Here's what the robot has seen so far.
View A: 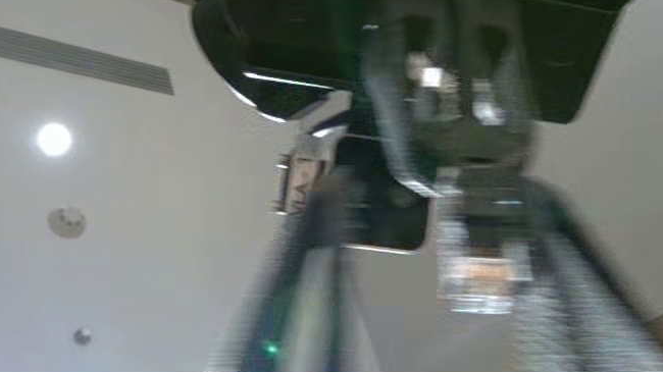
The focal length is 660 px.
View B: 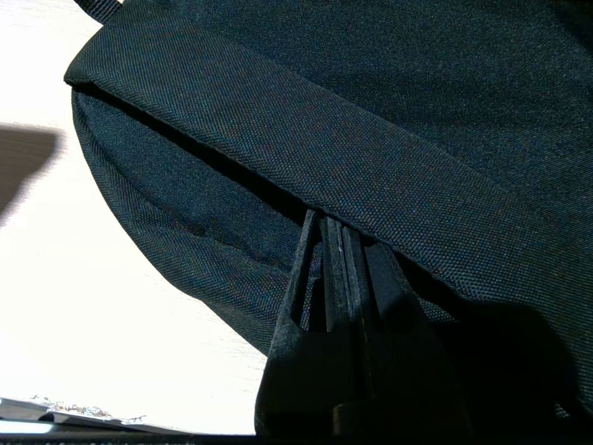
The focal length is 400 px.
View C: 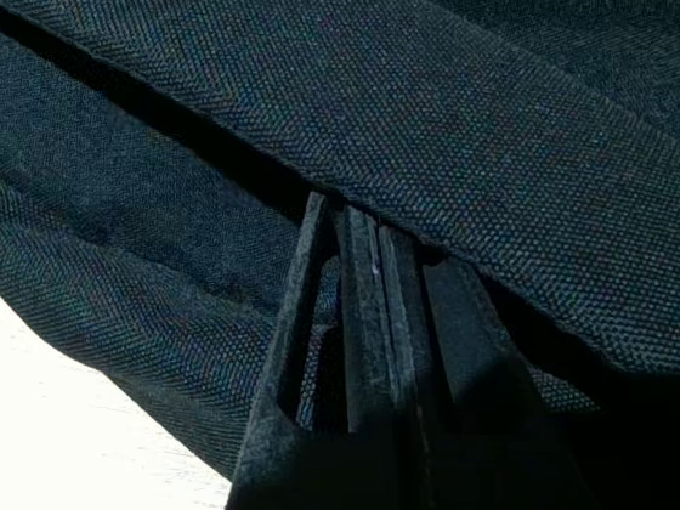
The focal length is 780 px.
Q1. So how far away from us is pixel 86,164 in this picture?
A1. 14 centimetres.

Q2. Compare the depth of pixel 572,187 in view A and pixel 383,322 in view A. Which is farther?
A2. Pixel 383,322 in view A.

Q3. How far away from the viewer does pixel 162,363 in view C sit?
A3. 14 centimetres.

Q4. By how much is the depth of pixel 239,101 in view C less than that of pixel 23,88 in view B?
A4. 20 centimetres.

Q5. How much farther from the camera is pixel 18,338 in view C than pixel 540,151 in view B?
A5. 6 centimetres.

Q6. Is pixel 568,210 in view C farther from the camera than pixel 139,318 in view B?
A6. No.

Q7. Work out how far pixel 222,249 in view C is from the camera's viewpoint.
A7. 14 centimetres.

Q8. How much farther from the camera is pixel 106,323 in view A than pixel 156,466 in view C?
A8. 157 centimetres.

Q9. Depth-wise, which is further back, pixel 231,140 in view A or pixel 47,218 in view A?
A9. Pixel 231,140 in view A.

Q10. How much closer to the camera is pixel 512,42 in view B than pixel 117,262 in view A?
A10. 171 centimetres.

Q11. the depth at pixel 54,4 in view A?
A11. 230 centimetres.

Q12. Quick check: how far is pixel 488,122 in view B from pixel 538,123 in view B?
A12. 2 centimetres.

